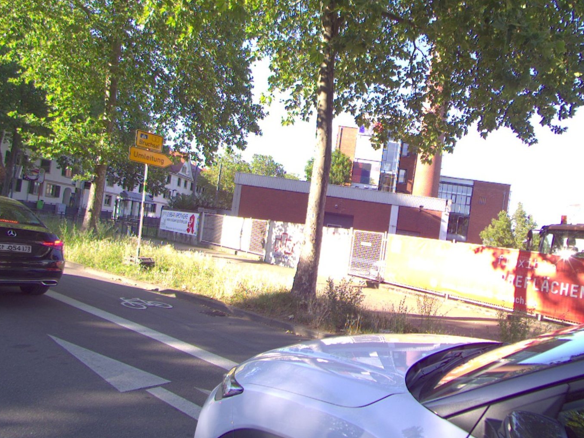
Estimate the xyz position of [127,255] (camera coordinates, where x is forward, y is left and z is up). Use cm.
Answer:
(1256, 460, -101)

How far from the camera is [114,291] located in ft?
28.2

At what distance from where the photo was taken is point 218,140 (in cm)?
2019

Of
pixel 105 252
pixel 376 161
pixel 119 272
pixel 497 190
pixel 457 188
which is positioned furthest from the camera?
pixel 457 188

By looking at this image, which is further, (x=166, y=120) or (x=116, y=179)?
(x=116, y=179)

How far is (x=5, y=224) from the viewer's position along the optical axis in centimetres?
639

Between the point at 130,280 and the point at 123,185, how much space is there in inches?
2162

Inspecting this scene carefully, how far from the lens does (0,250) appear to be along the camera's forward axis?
5984 millimetres

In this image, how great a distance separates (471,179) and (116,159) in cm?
5453

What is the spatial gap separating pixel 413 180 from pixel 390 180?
4.79 metres

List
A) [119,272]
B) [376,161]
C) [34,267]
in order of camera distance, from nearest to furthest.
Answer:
[34,267] → [119,272] → [376,161]

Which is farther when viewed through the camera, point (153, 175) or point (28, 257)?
point (153, 175)

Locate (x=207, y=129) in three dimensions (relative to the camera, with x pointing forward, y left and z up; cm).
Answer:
(2025, 377, 394)

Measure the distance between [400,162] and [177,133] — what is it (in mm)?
46981

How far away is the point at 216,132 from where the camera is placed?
63.6ft

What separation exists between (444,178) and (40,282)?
60875mm

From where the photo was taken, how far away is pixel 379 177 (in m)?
53.7

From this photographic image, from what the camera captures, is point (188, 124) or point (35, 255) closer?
point (35, 255)

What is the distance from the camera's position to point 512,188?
6114 centimetres

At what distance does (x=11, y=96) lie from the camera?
3287 centimetres

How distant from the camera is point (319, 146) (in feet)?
26.7

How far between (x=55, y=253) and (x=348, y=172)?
1906 inches

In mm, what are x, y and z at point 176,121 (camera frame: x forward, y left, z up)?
(20118, 5133, 4211)
